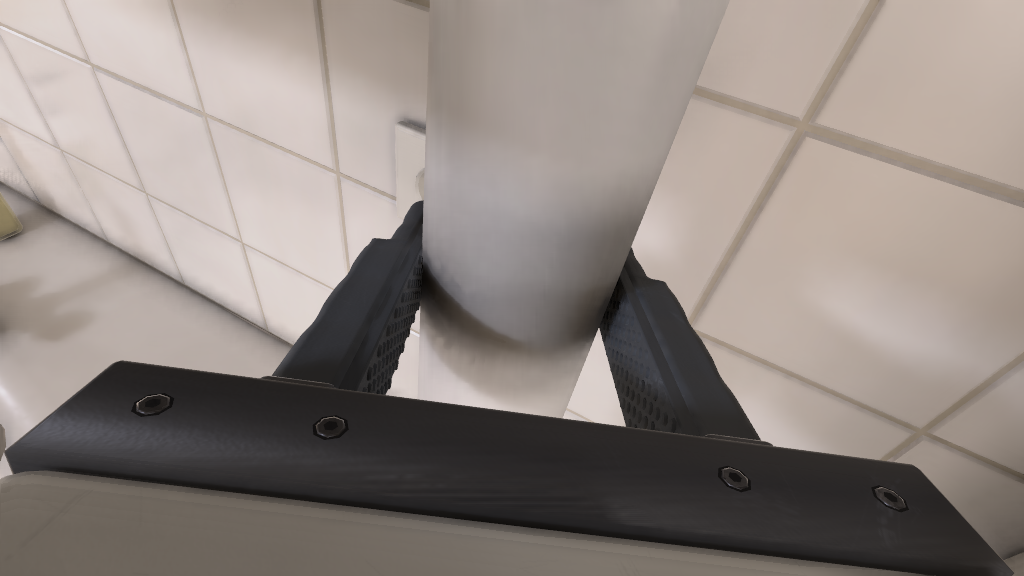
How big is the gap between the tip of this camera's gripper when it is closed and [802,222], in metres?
0.176

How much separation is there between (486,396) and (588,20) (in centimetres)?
11.5

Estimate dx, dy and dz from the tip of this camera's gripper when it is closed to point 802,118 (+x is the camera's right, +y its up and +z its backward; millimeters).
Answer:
(143, 66, -45)

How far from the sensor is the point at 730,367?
36.2 cm

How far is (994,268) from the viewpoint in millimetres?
251

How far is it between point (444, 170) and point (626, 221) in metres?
0.046

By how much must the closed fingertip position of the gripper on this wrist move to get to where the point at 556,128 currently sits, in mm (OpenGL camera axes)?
(7, 13, 108)

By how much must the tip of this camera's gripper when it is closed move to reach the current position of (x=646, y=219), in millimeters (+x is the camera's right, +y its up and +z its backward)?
(84, 25, -116)

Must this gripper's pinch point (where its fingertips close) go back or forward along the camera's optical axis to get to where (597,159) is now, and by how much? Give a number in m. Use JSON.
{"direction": "back", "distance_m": 0.102}

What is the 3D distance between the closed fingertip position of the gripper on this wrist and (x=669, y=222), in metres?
0.148

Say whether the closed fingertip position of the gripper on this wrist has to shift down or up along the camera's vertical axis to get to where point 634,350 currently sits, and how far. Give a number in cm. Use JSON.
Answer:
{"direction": "down", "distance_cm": 3.5}

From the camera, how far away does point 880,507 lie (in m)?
0.074

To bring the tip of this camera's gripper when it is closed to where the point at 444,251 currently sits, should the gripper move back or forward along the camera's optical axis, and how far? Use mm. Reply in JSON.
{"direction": "back", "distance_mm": 70}

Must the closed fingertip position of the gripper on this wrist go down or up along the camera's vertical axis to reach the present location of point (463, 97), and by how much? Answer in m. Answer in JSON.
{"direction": "up", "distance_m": 0.021}

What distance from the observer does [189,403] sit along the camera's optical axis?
71 mm

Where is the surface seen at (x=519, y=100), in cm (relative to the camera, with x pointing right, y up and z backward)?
(0.1, 3.6, -9.8)

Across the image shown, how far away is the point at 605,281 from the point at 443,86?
6.6cm

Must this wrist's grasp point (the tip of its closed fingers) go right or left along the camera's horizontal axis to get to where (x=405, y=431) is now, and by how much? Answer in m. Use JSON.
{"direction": "left", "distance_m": 0.017}

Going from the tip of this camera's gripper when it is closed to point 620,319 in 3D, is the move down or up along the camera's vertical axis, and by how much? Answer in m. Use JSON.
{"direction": "down", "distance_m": 0.028}

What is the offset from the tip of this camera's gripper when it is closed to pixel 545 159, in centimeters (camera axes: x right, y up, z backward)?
(0.5, 0.8, 10.3)
